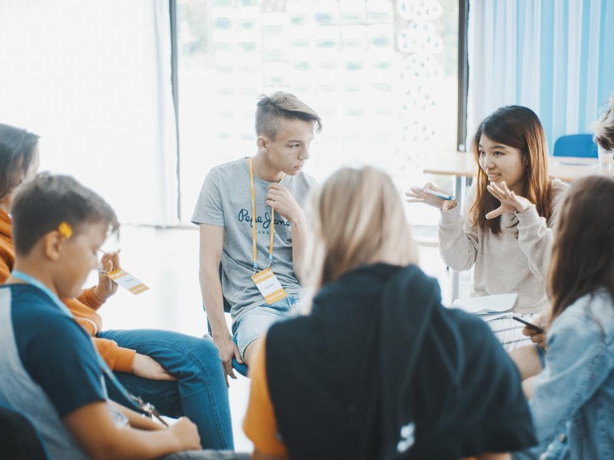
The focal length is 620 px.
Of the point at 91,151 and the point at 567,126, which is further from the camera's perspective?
the point at 91,151

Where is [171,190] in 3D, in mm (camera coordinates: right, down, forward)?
(-1304, -379, 5996)

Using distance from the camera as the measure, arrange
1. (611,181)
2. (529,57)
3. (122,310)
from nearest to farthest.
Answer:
(611,181) < (122,310) < (529,57)

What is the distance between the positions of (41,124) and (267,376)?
592cm

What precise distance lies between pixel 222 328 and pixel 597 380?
1302 mm

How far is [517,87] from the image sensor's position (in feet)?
16.3

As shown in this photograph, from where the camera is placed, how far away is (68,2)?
5.95 meters

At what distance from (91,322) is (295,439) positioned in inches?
43.9

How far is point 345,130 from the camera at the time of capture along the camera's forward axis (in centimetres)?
580

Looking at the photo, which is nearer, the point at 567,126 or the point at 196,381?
the point at 196,381

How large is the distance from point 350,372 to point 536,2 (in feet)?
15.2

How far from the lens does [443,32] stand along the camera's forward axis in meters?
5.39

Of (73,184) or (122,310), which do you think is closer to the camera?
(73,184)

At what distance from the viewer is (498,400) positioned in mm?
1008

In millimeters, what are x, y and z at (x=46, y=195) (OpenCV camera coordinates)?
(-547, -73, 1305)

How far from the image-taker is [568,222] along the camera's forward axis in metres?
1.37

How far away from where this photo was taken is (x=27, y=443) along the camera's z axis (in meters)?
1.07

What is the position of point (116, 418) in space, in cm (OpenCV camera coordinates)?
(-43, 43, 140)

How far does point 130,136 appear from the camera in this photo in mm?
6022

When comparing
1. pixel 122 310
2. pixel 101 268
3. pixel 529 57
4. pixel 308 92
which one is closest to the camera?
pixel 101 268

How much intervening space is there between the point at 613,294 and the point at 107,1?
5.67m

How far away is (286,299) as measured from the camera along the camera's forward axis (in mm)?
2242

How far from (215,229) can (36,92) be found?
474 centimetres
